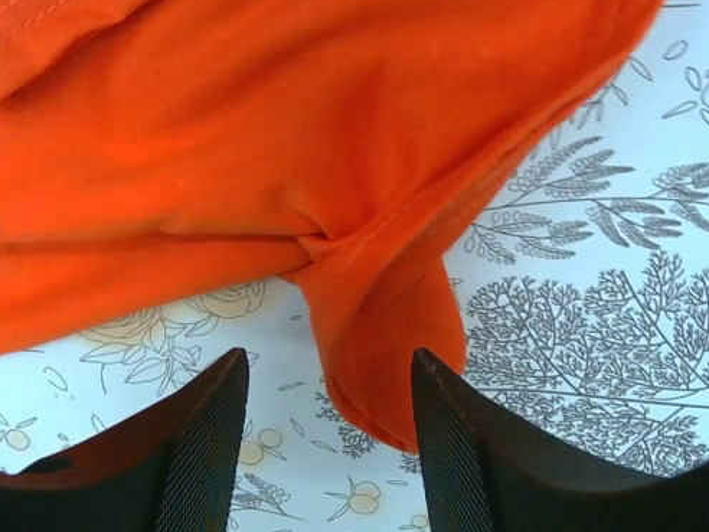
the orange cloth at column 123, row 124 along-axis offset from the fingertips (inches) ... 2.2
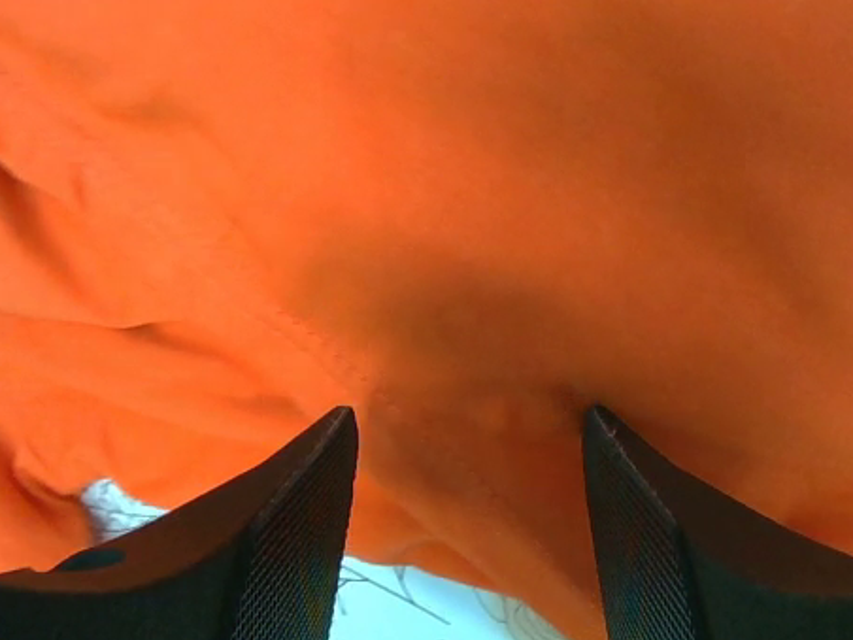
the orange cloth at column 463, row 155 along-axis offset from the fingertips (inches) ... 1.2
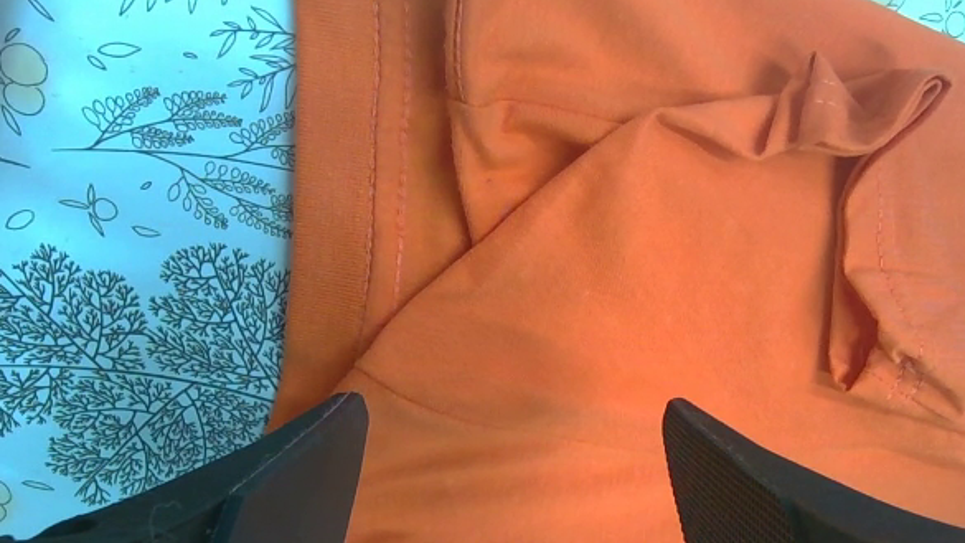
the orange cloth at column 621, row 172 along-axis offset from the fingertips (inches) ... 2.4
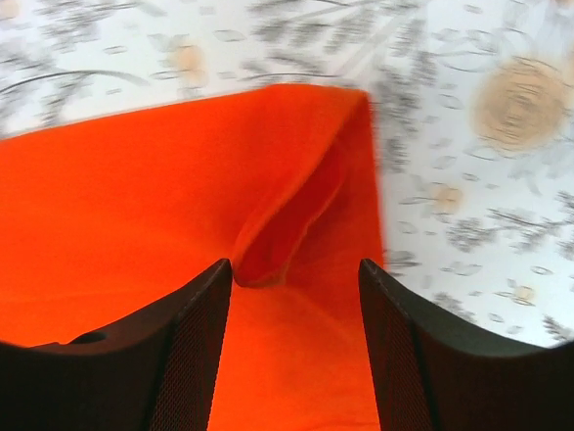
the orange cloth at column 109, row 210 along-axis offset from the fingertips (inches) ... 2.1
